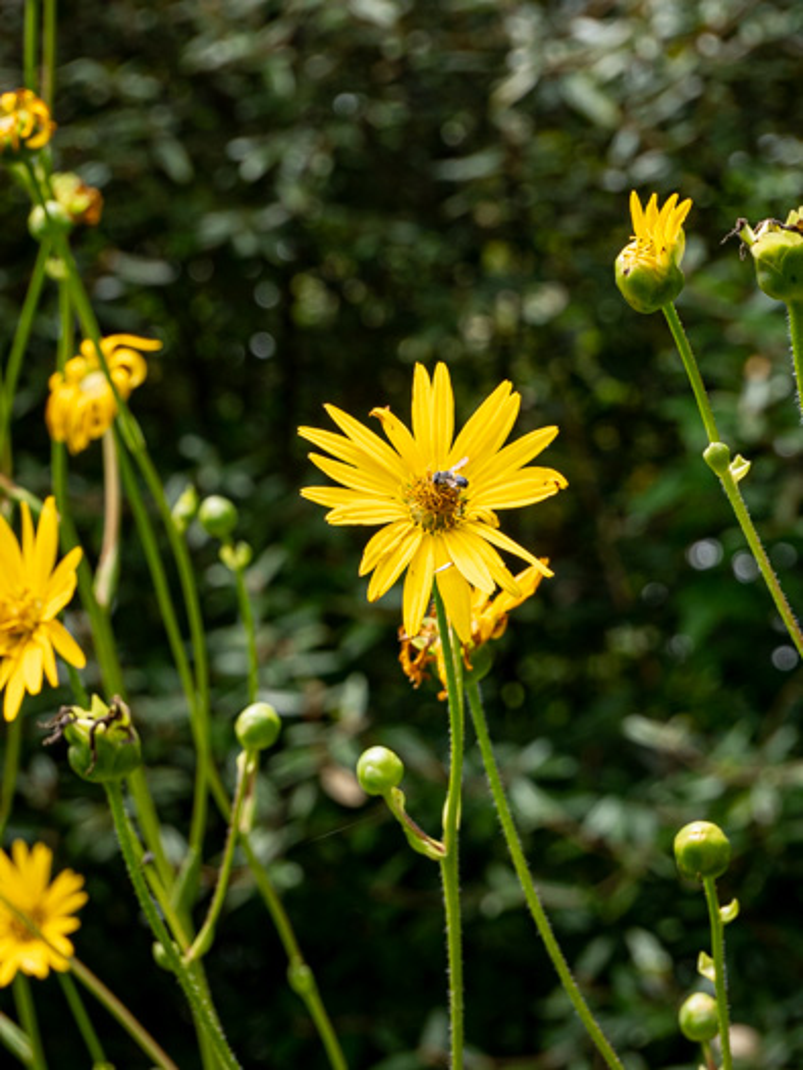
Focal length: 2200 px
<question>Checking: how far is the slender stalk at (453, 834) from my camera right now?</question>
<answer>approximately 0.533 m</answer>
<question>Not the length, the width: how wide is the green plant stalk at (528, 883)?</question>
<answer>approximately 0.003 m</answer>
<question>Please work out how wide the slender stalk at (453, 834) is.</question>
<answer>approximately 0.003 m</answer>
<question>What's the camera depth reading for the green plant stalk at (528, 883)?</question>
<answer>approximately 0.531 m</answer>
